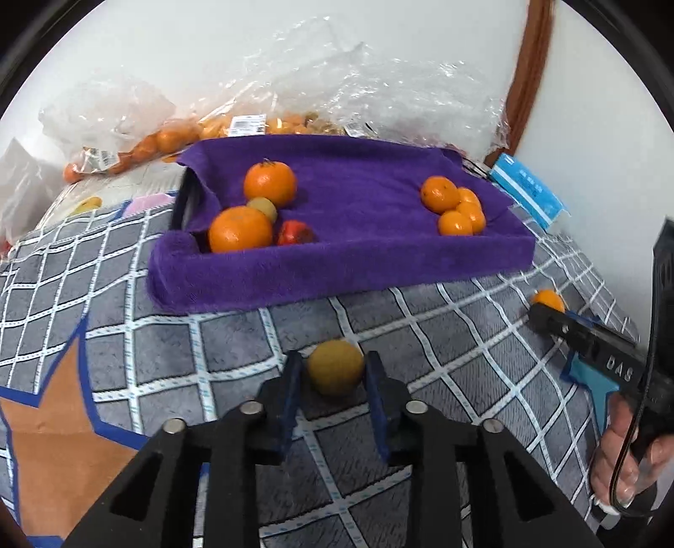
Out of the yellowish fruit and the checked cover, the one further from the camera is the checked cover.
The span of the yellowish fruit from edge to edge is 1.0 in.
